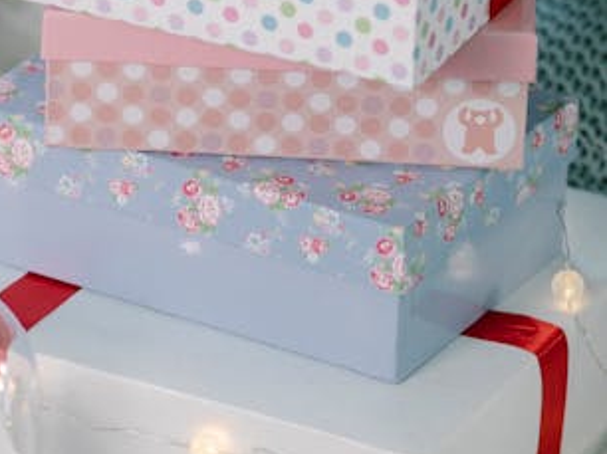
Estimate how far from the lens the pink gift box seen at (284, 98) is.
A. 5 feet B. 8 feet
A. 5 feet
